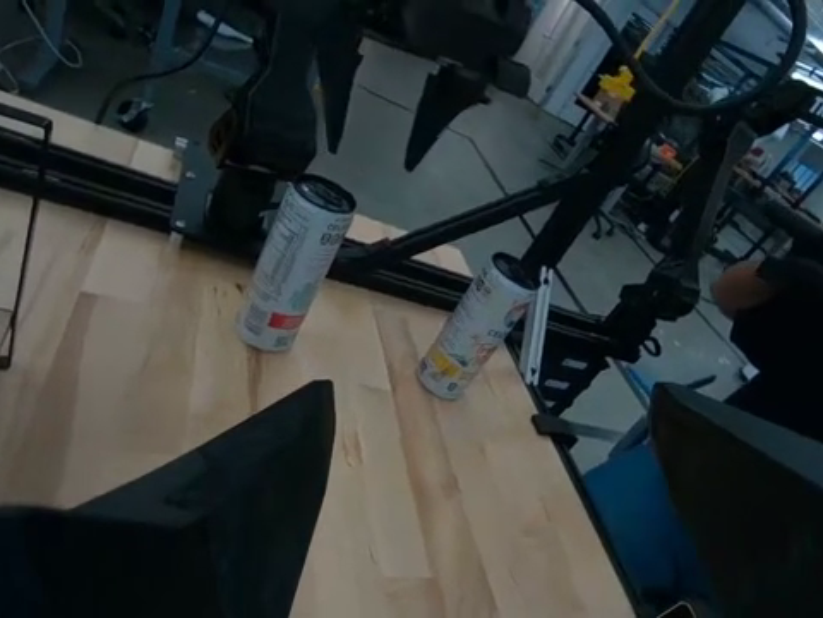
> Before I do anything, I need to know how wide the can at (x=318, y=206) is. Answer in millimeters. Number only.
53
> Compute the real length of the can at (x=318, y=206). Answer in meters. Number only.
0.165
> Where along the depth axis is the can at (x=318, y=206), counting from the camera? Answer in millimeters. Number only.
429
